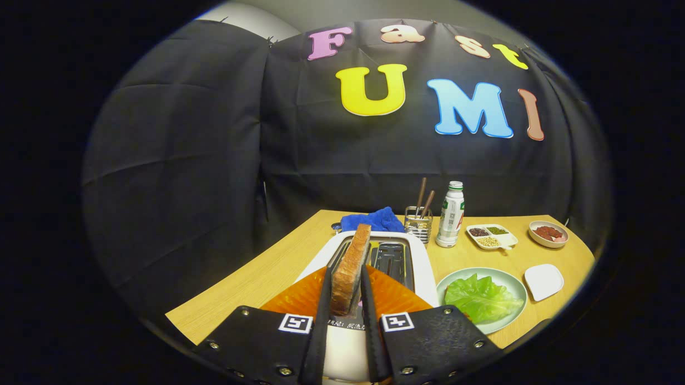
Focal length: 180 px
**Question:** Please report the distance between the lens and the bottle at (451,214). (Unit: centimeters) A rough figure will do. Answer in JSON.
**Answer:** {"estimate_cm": 41}

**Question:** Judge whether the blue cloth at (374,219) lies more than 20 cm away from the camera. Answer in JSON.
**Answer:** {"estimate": true}

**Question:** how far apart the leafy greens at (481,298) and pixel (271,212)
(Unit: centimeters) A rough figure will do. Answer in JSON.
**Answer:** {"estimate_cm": 101}

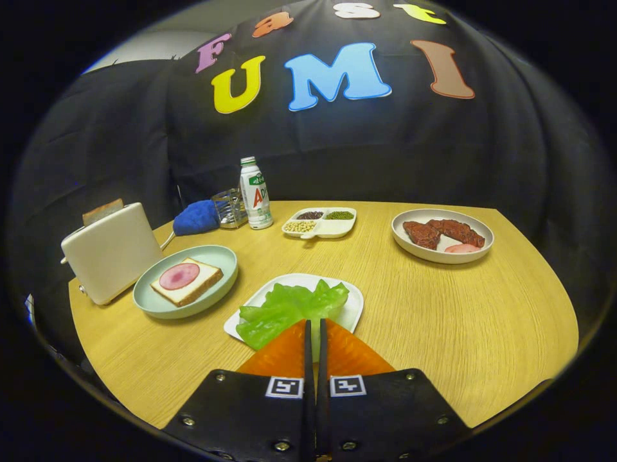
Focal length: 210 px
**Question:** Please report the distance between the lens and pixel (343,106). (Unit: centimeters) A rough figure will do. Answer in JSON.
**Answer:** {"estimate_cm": 55}

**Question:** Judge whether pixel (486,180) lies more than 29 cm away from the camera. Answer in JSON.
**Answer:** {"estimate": true}

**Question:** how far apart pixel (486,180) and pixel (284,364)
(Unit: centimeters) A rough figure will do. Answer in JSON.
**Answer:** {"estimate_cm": 74}

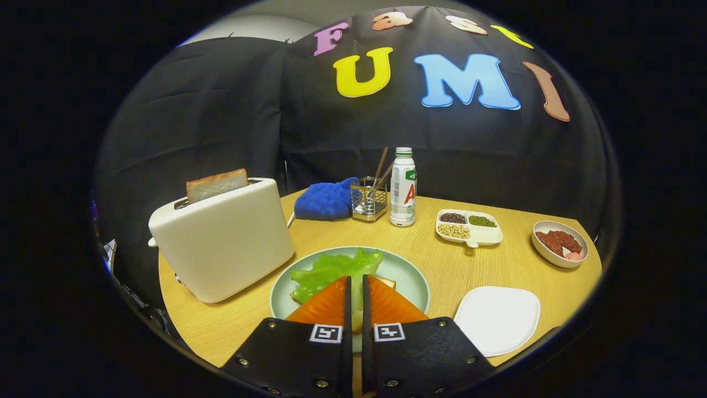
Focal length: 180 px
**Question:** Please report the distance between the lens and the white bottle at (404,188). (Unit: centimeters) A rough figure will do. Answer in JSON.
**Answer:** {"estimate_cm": 39}

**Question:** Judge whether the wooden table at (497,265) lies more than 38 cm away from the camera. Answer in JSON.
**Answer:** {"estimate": false}

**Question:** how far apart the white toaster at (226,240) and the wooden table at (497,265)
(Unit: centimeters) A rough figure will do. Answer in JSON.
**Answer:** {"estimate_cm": 44}

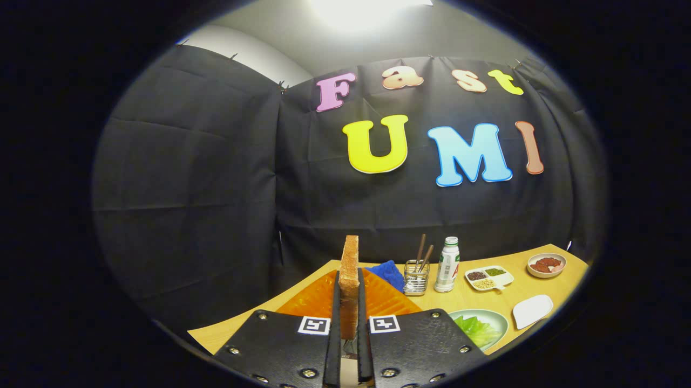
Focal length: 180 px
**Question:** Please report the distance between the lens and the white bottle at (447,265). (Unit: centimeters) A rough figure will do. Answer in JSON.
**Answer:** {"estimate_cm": 41}

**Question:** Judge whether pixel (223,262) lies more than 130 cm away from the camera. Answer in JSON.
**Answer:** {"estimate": false}

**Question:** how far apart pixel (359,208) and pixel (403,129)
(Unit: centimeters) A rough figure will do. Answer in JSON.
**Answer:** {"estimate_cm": 46}

